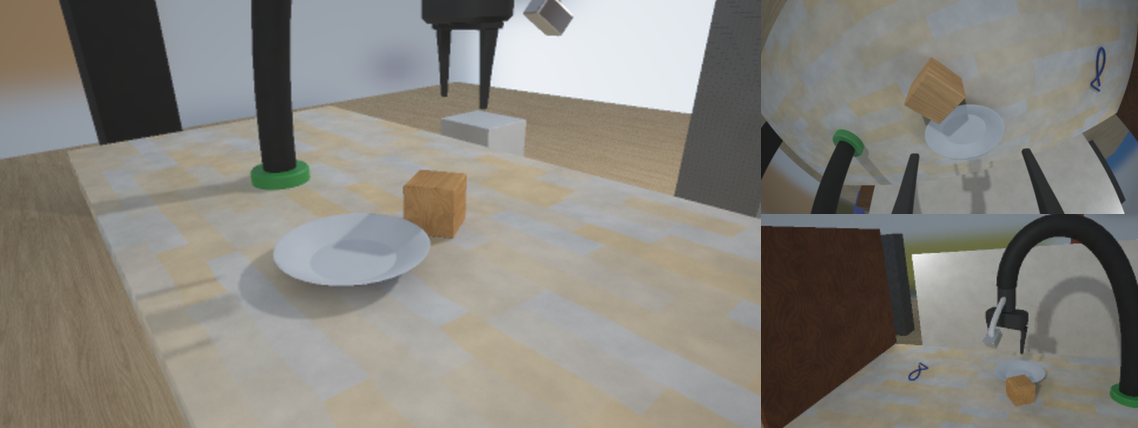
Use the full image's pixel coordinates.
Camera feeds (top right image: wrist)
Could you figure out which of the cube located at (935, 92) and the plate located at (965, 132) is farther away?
Farther: the plate
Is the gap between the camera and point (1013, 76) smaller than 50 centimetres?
yes
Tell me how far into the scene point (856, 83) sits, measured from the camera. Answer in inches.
9.0 inches, roughly.
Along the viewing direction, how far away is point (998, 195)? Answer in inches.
It's about 23.5 inches away.
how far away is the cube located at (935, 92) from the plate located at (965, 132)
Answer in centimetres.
15.2 centimetres or so.
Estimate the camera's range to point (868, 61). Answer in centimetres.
Somewhere near 20.7 centimetres.
